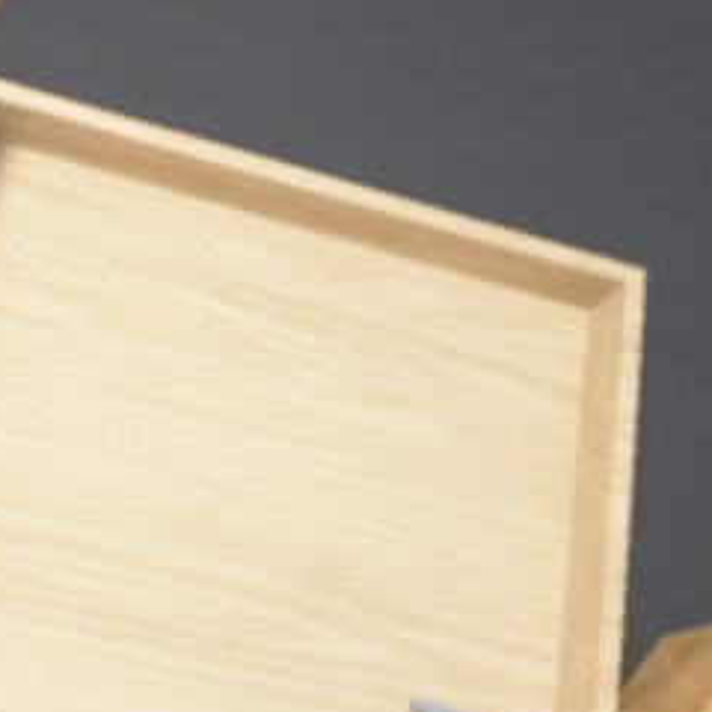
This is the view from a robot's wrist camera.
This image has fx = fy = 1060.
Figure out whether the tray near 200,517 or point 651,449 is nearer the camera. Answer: The tray near 200,517 is closer.
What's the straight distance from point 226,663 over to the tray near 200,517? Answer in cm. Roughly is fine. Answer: Just about 5 cm.
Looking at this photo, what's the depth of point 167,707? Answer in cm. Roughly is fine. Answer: The depth is 31 cm.
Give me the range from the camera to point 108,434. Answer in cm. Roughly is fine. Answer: Depth: 33 cm.
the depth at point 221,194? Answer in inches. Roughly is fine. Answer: I'd say 15 in.
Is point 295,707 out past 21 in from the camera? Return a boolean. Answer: False
